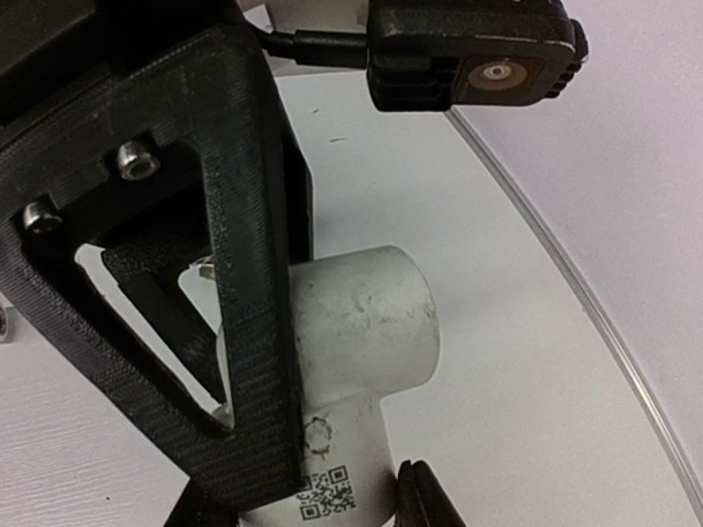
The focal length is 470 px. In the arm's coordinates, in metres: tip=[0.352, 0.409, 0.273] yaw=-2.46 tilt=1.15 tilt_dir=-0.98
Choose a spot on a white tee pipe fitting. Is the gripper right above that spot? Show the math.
White tee pipe fitting: at (358, 314)
Where the gripper would land: (344, 480)
Offset right in the image ≈ -0.005 m (as if seen from straight overhead; perspective puts the point's pixel right of the landing spot)
Offset up in the image ≈ 0.024 m
Image right, in the arm's axes = (cos(yaw), sin(yaw)) = (cos(-2.46), sin(-2.46)) = (-0.777, -0.630)
Image up, in the arm's axes = (-sin(yaw), cos(yaw)) = (0.630, -0.777)
Move = offset right × image right + offset up × image up = -0.005 × (-0.777, -0.630) + 0.024 × (0.630, -0.777) = (0.019, -0.015) m
Target = tip + move = (0.352, 0.409) + (0.019, -0.015) = (0.371, 0.394) m
Length of the move = √(0.019² + (-0.015)²) = 0.024 m
Lined up (within 0.02 m)? 0.024 ≥ 0.02, so no
